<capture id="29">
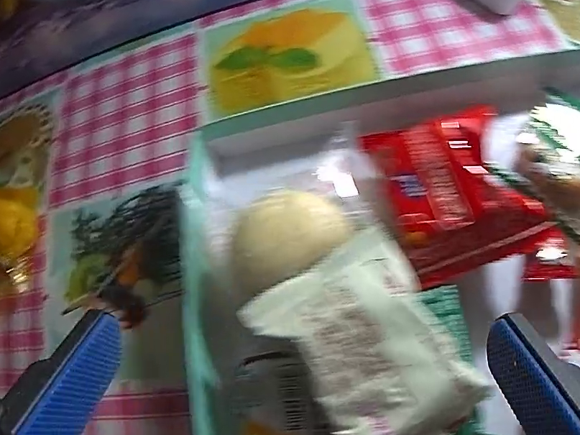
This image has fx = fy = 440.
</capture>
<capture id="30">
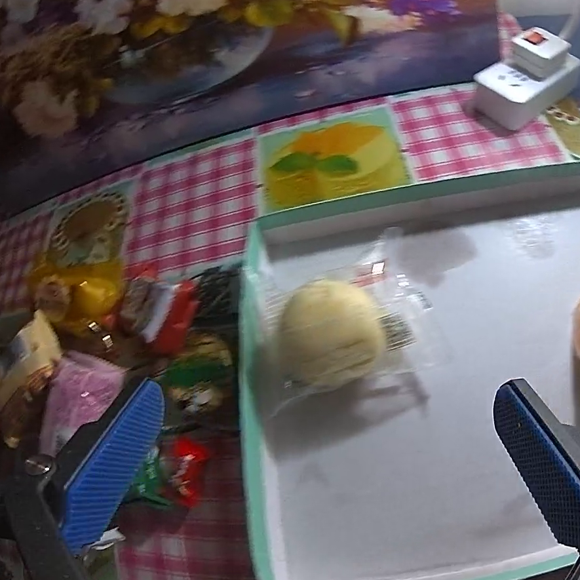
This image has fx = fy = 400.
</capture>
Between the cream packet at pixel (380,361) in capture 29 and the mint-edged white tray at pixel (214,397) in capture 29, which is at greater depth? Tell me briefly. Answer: The more distant is the mint-edged white tray.
